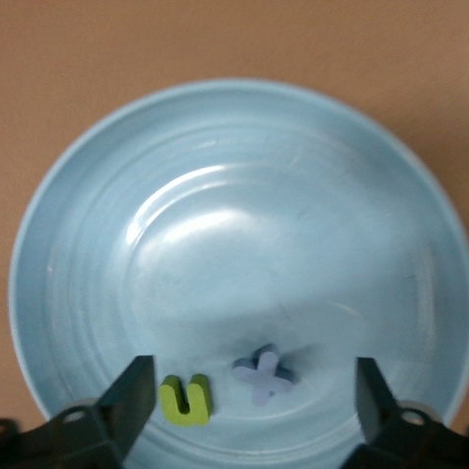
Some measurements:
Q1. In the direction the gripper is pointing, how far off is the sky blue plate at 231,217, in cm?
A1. 1.6 cm

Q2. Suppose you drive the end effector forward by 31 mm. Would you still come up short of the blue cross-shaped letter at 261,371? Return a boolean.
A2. false

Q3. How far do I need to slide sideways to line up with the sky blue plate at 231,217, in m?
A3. left 0.012 m

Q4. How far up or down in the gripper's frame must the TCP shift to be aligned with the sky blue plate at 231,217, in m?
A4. up 0.071 m

